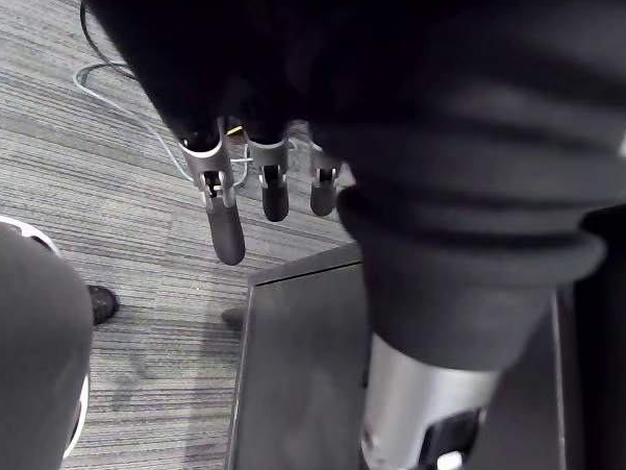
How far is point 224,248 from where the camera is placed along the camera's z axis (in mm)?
165

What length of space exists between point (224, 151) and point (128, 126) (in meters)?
0.58

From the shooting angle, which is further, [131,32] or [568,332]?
[568,332]

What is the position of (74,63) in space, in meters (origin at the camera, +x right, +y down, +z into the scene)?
(-0.414, -0.297, 0.562)

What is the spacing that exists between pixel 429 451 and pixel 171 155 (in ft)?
2.16

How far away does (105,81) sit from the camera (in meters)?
0.58

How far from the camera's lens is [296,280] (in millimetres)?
313

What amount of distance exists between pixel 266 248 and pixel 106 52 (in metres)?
0.46

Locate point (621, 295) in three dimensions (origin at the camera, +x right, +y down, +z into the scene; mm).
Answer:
(94, 18, 94)

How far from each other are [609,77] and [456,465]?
0.07 meters

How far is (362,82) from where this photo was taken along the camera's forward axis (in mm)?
49

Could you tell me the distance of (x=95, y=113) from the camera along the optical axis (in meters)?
0.57

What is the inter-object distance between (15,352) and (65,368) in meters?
0.03

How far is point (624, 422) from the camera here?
0.09 metres

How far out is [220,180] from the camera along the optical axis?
137 millimetres

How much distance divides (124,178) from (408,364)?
634 millimetres

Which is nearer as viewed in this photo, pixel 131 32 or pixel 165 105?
pixel 131 32

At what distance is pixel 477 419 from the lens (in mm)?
60

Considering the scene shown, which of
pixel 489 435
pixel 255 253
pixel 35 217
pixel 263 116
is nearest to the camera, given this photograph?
pixel 263 116

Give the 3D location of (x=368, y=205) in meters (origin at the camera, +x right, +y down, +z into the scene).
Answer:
(0.010, -0.005, 0.058)

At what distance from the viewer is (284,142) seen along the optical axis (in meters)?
0.15

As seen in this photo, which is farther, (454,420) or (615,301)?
(615,301)

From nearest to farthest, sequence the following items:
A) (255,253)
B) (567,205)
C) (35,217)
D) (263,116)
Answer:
1. (567,205)
2. (263,116)
3. (35,217)
4. (255,253)
